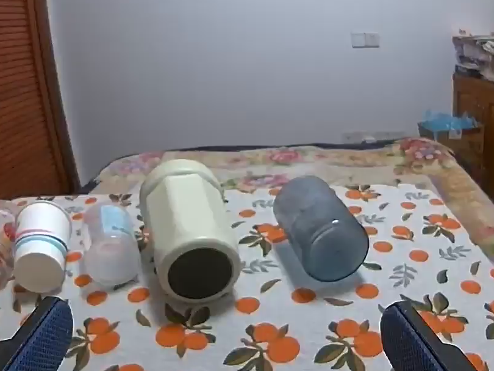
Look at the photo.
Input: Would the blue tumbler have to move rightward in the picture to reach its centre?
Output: no
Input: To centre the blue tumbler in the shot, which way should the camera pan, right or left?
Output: right
